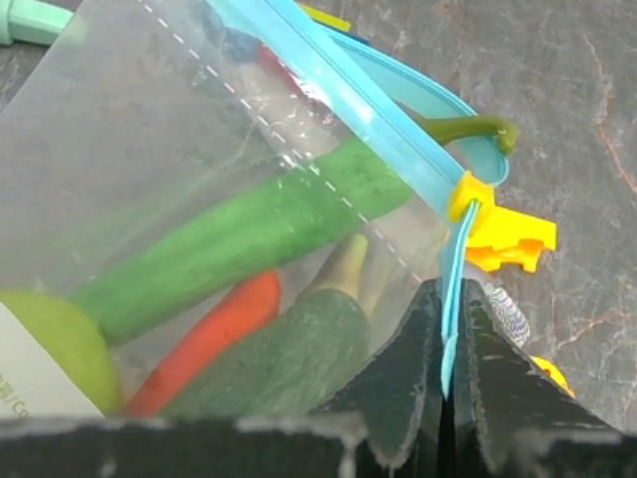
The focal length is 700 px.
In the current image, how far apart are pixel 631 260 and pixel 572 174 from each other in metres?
0.075

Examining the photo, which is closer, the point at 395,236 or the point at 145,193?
the point at 395,236

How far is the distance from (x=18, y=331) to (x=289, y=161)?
0.271 ft

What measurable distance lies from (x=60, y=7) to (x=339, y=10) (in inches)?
7.13

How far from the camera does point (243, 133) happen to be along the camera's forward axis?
187mm

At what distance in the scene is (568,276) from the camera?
0.425m

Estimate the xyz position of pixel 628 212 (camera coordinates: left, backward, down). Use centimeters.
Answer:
(-22.0, -46.3, -1.8)

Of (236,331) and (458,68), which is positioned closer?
(236,331)

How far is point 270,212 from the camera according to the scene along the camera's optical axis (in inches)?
7.39

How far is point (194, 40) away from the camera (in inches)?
7.32

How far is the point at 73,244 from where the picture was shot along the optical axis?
0.712ft

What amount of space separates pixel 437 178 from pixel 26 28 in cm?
33.4

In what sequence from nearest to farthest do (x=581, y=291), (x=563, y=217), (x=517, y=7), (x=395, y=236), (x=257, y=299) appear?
(x=395, y=236) → (x=257, y=299) → (x=581, y=291) → (x=563, y=217) → (x=517, y=7)

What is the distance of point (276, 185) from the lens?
0.185m

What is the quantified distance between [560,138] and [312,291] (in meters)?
0.362

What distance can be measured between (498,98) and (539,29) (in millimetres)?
102

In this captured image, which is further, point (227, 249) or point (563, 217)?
point (563, 217)

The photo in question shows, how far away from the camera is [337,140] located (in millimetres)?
176

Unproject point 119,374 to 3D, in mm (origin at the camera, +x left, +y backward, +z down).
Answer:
(54, -212, 38)

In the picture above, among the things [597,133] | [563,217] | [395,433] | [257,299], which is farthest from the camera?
[597,133]

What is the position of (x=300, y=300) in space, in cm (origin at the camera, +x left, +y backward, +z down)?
(0.4, -18.9, 1.6)

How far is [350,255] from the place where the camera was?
17.8cm

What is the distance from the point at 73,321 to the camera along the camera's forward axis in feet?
0.690
